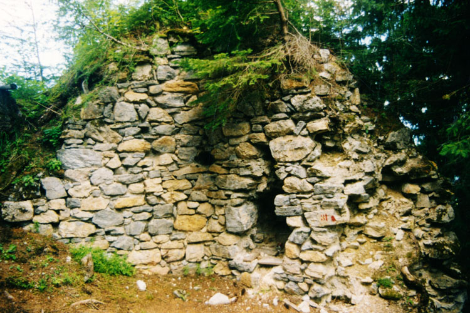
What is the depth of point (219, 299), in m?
3.797
